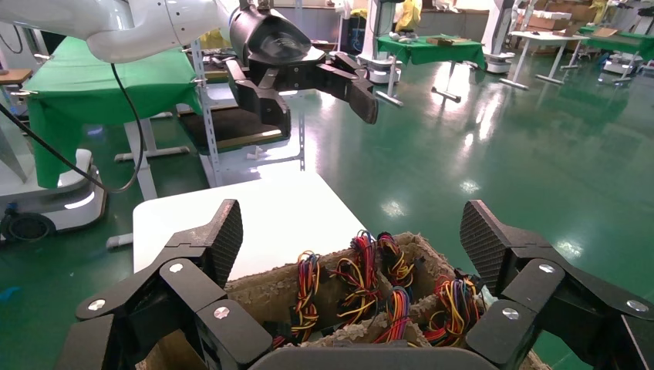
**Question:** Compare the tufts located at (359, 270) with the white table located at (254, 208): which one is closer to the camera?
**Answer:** the tufts

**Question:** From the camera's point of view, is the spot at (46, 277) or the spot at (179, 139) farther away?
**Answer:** the spot at (179, 139)

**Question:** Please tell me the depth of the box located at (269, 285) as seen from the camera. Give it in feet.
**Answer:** ~1.4 feet

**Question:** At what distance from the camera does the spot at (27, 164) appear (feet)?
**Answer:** ~5.4 feet

